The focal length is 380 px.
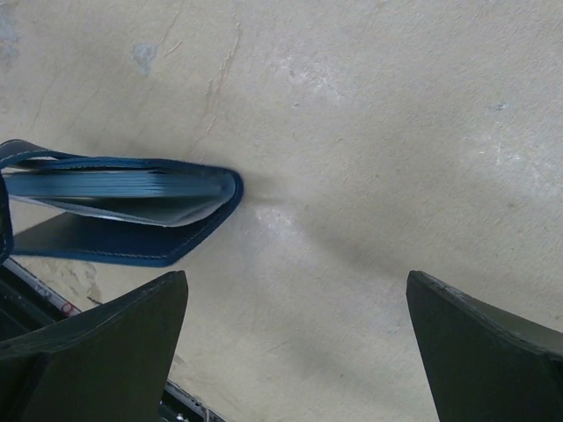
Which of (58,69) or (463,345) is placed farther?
(58,69)

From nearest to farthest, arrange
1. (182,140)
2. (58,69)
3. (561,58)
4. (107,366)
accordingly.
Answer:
(107,366) < (561,58) < (182,140) < (58,69)

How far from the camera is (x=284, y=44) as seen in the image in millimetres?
192

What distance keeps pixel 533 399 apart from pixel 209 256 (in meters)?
0.19

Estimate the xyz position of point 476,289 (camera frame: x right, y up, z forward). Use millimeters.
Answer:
(94, -38, 178)

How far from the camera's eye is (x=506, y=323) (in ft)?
0.29

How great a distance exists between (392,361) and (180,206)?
136mm

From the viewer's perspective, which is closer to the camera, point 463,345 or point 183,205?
point 463,345

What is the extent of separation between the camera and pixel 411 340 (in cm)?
19.3

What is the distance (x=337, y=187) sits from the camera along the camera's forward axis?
0.19 m

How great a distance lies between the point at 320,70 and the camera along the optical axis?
18.7 cm

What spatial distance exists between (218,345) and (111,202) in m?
0.12

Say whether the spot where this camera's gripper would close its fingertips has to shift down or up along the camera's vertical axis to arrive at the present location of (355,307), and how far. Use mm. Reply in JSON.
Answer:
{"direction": "down", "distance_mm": 23}

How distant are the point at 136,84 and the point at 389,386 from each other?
222 mm

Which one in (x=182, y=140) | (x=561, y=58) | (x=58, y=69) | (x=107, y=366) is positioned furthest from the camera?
(x=58, y=69)

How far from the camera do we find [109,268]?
0.851ft

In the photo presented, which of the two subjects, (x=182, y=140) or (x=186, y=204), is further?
(x=182, y=140)

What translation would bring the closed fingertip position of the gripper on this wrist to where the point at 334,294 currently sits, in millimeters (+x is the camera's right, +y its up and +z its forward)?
(23, -17, 57)

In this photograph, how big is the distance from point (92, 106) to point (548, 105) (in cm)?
24.5

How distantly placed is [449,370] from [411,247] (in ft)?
0.29

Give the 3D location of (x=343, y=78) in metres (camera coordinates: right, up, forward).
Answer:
(0.030, 0.064, 0.184)

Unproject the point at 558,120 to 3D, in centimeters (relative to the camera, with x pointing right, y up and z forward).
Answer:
(11.7, 3.9, 15.5)

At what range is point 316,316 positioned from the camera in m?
0.21

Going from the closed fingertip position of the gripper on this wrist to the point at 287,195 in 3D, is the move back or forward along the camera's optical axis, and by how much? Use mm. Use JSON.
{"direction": "forward", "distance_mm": 57}

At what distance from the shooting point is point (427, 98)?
6.78 inches

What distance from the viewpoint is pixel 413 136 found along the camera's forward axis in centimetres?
17.7

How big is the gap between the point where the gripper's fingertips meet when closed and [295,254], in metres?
0.06
